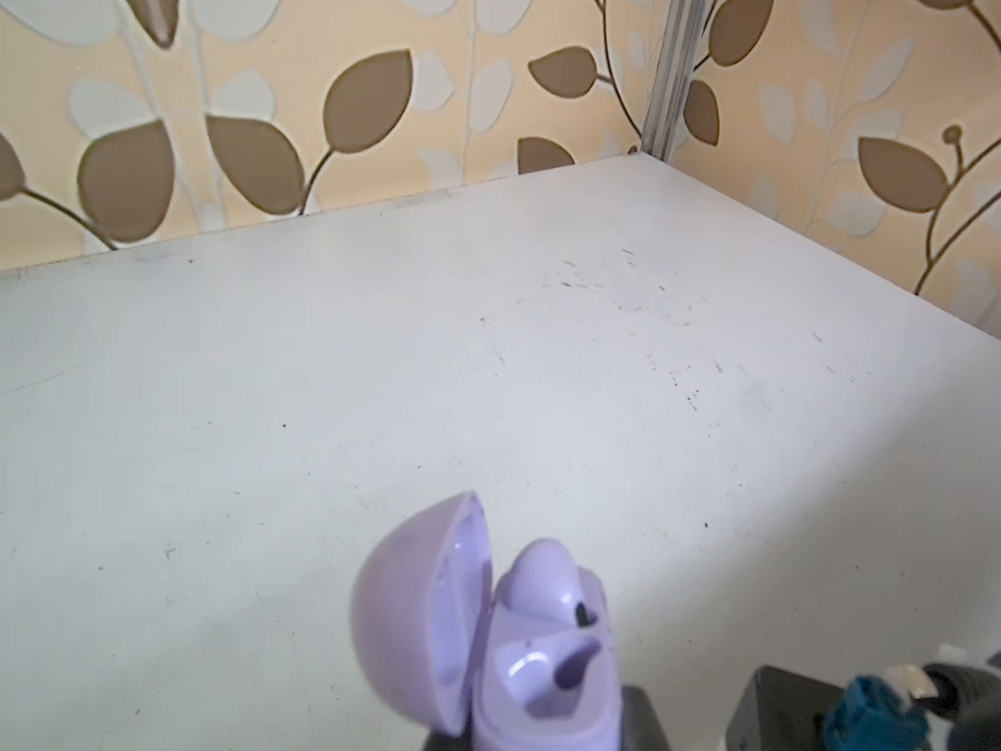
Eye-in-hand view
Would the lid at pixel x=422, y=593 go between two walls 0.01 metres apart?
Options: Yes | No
No
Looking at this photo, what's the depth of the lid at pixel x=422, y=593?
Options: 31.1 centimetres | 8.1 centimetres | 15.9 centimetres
8.1 centimetres
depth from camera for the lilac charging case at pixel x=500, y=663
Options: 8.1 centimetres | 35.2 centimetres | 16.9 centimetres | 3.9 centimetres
8.1 centimetres
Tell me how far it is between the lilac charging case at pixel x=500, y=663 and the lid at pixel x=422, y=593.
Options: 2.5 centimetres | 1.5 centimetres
1.5 centimetres
